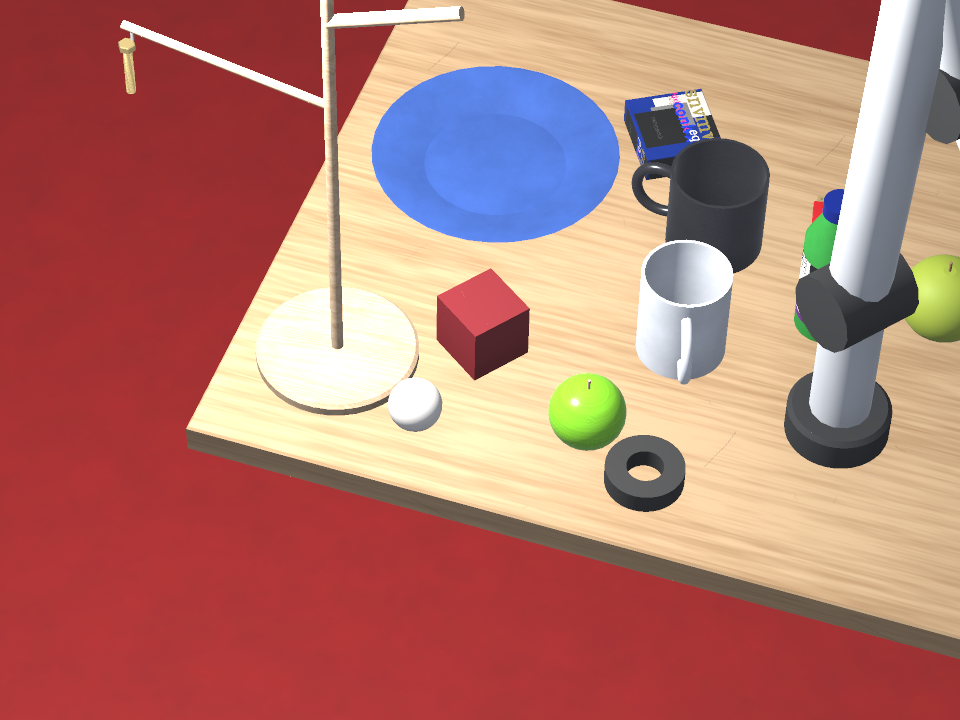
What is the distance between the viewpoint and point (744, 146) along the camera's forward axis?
279.1 centimetres

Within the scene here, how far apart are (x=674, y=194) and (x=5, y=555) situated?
110.8 centimetres

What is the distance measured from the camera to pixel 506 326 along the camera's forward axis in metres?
2.696

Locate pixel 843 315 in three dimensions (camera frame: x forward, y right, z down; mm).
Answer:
(2515, 291, -36)

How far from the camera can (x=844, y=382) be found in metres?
2.602

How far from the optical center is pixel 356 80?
13.291ft

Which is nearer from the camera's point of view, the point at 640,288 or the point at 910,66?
the point at 910,66

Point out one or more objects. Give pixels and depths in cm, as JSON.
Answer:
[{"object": "mug", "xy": [713, 197], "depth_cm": 285.1}, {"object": "bolt", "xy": [127, 50], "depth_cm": 250.6}]

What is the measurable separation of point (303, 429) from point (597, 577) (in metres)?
0.913

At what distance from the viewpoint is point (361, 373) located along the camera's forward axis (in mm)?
2705

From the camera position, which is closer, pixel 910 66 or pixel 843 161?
pixel 910 66

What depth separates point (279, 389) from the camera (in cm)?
269.4

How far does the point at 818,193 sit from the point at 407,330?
0.417 m

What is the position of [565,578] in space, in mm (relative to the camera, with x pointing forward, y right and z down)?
(3528, 96, 246)

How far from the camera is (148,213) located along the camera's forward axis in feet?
12.764

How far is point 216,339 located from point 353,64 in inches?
19.72

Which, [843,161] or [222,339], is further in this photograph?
[222,339]

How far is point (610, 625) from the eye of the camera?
3.486 metres
